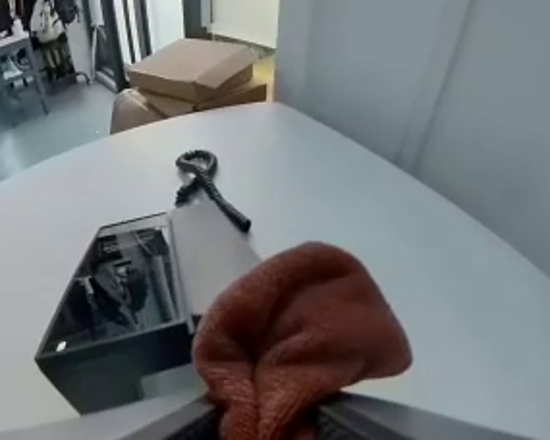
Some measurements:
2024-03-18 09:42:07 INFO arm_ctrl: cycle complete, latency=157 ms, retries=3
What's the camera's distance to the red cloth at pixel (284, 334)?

Approx. 96 millimetres.

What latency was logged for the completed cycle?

157 ms

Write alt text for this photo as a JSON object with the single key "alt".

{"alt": "A gripper holds a reddish-brown cloth over a white table with a dark box and a coiled black cord, with cardboard boxes in the background."}

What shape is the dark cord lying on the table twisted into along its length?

Tight spiral coils

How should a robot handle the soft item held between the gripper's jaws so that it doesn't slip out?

Keep a steady grip on the bunched fabric and move it smoothly, without jerking.

